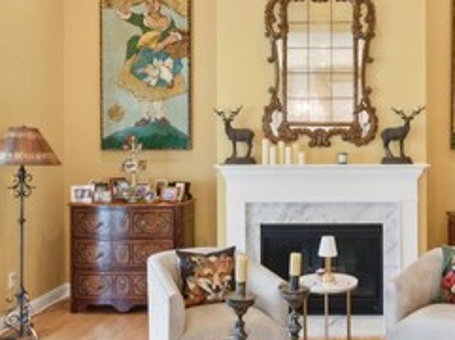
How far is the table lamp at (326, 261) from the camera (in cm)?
334.0
